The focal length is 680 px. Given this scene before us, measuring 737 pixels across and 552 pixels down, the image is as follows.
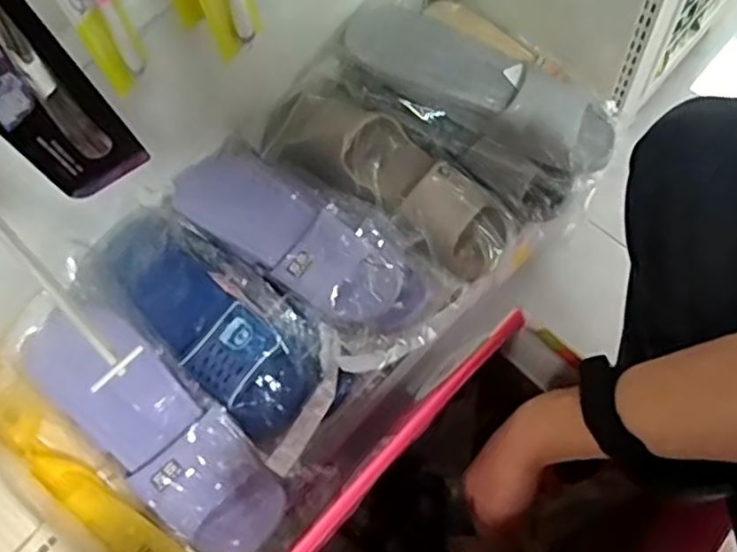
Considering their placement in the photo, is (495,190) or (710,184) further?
(495,190)

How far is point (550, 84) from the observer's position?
89.1 cm

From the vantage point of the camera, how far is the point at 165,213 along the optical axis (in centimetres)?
87.0

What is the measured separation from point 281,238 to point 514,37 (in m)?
0.519

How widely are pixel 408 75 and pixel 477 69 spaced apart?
0.093m

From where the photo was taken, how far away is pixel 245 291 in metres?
0.865

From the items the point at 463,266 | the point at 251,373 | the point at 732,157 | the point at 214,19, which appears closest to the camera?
the point at 732,157

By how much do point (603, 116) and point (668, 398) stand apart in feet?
1.920

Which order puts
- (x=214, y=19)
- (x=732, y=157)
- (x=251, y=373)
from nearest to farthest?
(x=732, y=157) < (x=214, y=19) < (x=251, y=373)

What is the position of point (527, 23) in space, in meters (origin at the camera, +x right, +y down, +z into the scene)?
(0.248, -0.395, 1.023)

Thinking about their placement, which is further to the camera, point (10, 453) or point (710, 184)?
point (10, 453)

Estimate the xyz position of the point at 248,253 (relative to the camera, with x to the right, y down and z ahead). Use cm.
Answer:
(-14.6, -2.9, 86.9)

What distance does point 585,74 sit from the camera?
1045mm

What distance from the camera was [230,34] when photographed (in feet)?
1.669

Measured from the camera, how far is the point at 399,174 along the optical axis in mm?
885

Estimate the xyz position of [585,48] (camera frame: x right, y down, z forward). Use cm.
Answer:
(33.5, -35.3, 100.9)

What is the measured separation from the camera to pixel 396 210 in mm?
873

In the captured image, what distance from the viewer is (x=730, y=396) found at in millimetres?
359

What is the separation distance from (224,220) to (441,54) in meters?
0.357

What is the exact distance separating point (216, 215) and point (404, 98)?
0.941ft

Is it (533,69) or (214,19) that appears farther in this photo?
(533,69)

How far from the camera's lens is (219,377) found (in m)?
0.791

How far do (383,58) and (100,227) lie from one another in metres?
0.411
